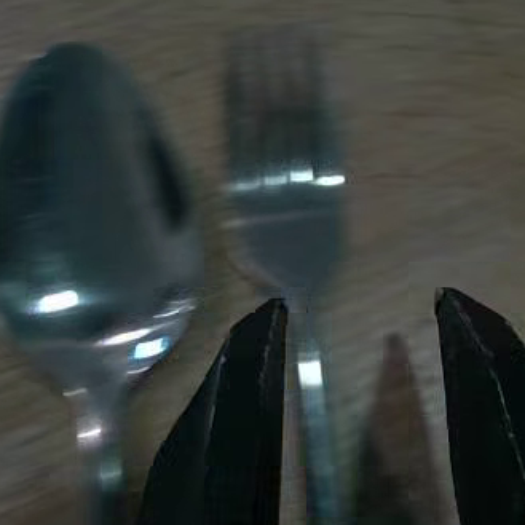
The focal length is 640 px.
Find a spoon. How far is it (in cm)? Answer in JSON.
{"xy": [91, 236], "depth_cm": 10.5}
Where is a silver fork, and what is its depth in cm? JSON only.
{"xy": [286, 176], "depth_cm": 12.8}
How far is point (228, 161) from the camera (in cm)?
12.9
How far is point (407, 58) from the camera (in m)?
0.143
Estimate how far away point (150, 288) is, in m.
0.106
